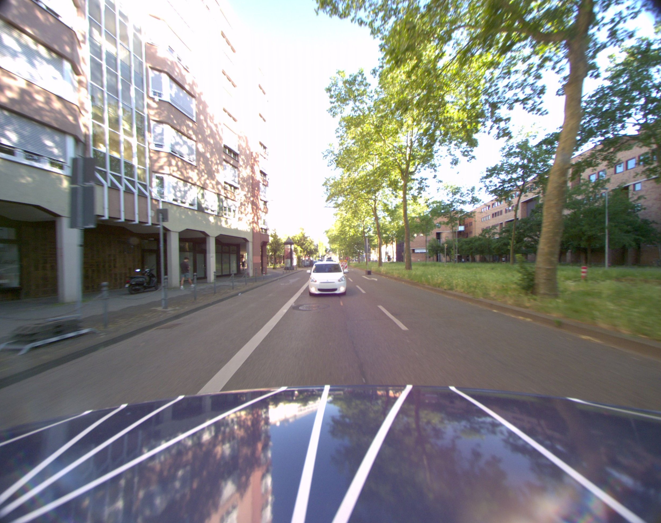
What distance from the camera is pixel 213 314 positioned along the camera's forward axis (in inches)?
313

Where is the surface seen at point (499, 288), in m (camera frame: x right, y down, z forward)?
(6.71, 1.08, 9.70)

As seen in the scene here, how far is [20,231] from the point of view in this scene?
30.0ft

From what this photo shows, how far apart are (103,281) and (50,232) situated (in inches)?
116

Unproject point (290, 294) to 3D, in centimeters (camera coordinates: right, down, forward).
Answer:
(-201, 164, 1211)

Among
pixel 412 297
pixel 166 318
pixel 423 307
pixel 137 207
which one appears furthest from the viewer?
pixel 137 207

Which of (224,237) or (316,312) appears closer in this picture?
(316,312)

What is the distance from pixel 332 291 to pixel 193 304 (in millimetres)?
5325

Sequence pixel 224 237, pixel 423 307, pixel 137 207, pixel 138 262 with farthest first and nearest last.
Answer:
pixel 224 237 → pixel 138 262 → pixel 137 207 → pixel 423 307

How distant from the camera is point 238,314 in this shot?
7775 millimetres

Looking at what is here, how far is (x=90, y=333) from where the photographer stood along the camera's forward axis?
18.3 ft

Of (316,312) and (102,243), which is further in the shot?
(102,243)

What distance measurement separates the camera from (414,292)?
1165 centimetres

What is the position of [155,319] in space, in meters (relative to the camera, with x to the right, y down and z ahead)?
(-5.04, 1.66, 6.89)

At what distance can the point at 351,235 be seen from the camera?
5190 cm

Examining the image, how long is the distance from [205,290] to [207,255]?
25.4ft

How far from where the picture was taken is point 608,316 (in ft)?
17.4

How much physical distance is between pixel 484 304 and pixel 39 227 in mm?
16899

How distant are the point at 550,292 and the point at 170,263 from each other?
16.1 metres

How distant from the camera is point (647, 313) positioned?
515 cm

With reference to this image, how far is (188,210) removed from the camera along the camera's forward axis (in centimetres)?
1423

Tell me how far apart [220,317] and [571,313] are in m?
9.10

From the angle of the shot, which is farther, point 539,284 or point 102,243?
point 102,243
